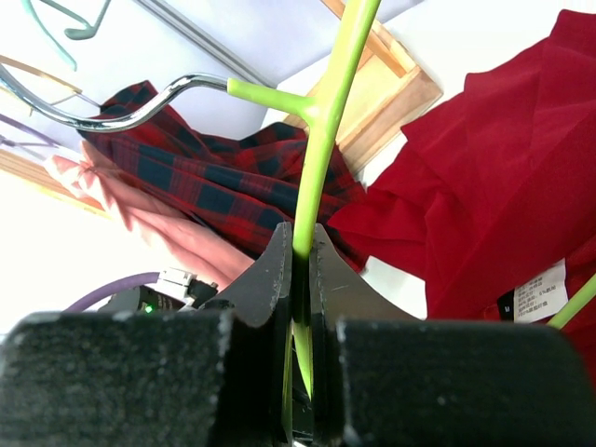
Q: Find a plaid skirt. Give the pixel, then the depth in m. Write "missing" for anything that's not in the picture.
A: column 214, row 176, 0.419 meters
Q: What's the distance to the spot at pixel column 288, row 212 from the camera position? Report lengths in m.
A: 0.450 meters
